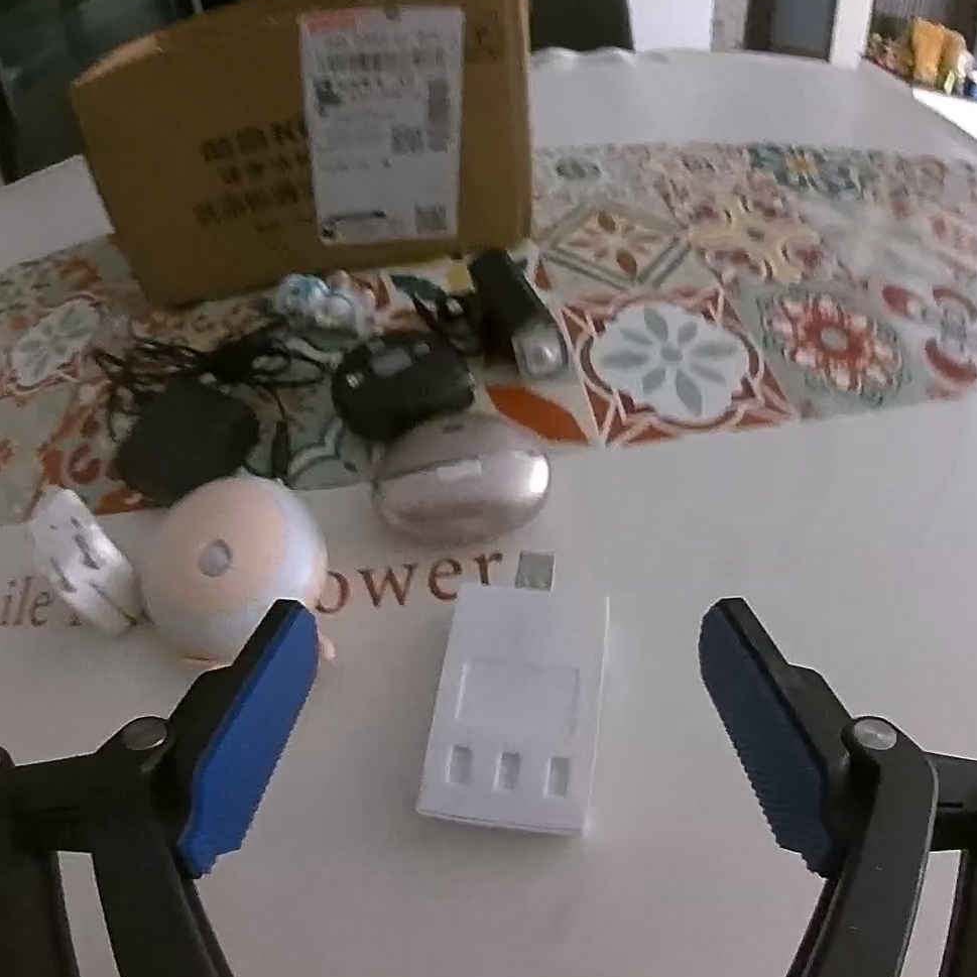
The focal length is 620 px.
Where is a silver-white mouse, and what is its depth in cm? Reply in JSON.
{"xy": [465, 492], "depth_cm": 20.5}
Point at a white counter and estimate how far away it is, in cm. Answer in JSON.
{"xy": [903, 558], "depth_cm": 20.5}
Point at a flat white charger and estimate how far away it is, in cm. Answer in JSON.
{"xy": [515, 719], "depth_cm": 16.6}
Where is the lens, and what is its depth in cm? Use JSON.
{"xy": [520, 321], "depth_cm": 25.8}
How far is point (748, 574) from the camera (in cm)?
20.8
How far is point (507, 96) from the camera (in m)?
0.268
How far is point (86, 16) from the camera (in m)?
1.076
